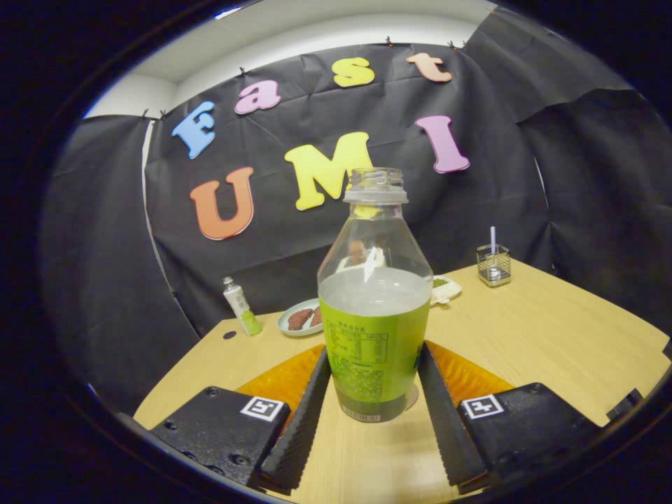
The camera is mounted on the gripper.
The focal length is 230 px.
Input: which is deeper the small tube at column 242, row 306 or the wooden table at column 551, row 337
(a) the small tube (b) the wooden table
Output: a
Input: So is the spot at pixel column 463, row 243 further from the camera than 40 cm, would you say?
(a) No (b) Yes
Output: b
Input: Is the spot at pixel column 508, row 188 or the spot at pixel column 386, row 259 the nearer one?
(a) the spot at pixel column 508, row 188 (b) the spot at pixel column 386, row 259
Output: b
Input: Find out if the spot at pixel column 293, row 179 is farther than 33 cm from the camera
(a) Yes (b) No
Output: a
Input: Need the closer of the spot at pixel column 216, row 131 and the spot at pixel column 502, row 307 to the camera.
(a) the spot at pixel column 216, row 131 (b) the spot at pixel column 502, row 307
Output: b
